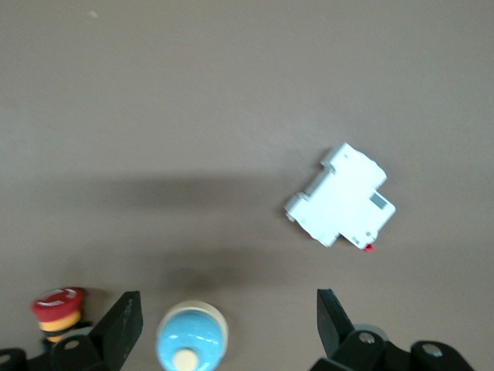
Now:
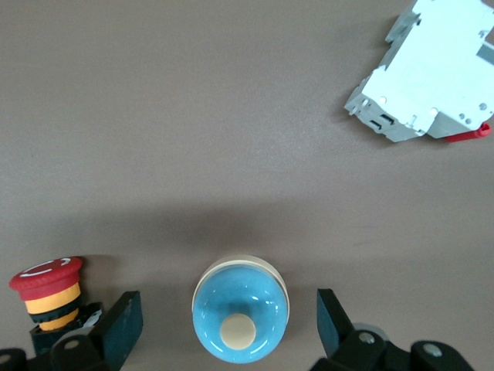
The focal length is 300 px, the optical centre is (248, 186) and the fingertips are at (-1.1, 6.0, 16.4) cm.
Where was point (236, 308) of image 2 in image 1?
[186, 344]
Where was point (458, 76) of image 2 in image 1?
[355, 212]
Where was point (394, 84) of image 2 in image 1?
[312, 211]
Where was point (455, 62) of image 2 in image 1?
[354, 202]
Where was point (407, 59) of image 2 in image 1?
[323, 195]
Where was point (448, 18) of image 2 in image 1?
[353, 173]
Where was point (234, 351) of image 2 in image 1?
out of view
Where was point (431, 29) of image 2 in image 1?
[342, 178]
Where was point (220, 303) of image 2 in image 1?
[176, 338]
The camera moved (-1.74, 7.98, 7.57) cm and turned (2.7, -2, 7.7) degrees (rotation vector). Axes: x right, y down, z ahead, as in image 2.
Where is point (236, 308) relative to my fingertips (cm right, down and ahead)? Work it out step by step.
Match in image 1: (186, 344)
Lens distortion: small
Without the rotation = (186, 344) rotated by (-2.7, 2, -7.7) degrees = (218, 368)
Disparity in y = 368 − 308 = 60 px
Pixels from centre = 368 − 186 = 182 px
Depth = (focal length × move down − pixels from centre × move ahead) / disparity = (300 × 7.98 − 182 × 7.57) / 60 = (2394 − 1377.74) / 60 = 1016.26 / 60 = 16.9 cm
Right of the camera = (x − centre x) × depth / focal length = (236 − 248) × 16.9 / 300 = -0.7 cm
Down from the camera = (y − centre y) × depth / focal length = (308 − 186) × 16.9 / 300 = 6.9 cm
Offset = (right, down, depth) − fingertips = (-0.7, 6.9, 16.9) − (-1.1, 6.0, 16.4) = (0.4, 0.9, 0.5) cm
Is that point where the fingertips would close? yes
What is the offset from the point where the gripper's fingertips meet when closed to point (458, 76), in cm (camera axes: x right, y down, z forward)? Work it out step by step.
Match in image 1: (355, 212)
Lens distortion: small
Without the rotation = (355, 212) rotated by (-2.7, 2, -7.7) degrees = (371, 211)
Disparity in y = 211 − 76 = 135 px
Pixels from centre = 211 − 186 = 25 px
Depth = (focal length × move down − pixels from centre × move ahead) / disparity = (300 × 7.98 − 25 × 7.57) / 135 = (2394 − 189.25) / 135 = 2204.75 / 135 = 16.3 cm
Right of the camera = (x − centre x) × depth / focal length = (458 − 248) × 16.3 / 300 = 11.4 cm
Down from the camera = (y − centre y) × depth / focal length = (76 − 186) × 16.3 / 300 = -6.0 cm
Offset = (right, down, depth) − fingertips = (11.4, -6.0, 16.3) − (-1.1, 6.0, 16.4) = (12.5, -12.0, -0.1) cm
Is that point where the fingertips would close? no
